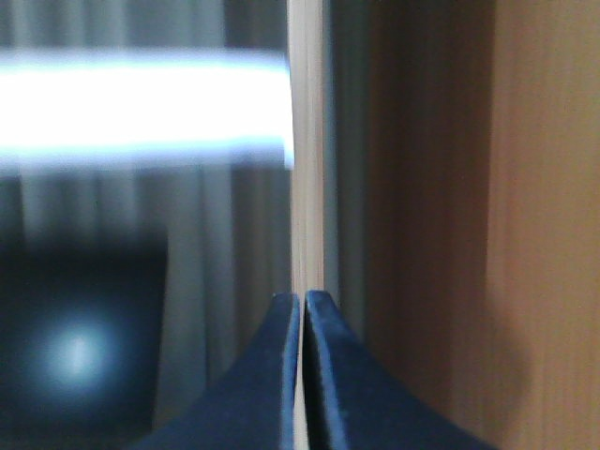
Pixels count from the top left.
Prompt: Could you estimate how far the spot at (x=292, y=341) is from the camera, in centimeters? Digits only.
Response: 9.6

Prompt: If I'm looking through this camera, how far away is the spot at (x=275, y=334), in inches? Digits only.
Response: 3.7

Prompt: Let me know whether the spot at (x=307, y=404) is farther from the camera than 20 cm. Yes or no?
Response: No.

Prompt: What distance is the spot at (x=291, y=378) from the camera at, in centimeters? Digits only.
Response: 8.5

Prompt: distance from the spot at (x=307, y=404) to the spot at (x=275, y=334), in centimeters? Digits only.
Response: 2.3

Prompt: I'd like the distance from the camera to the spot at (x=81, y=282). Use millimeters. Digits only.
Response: 543

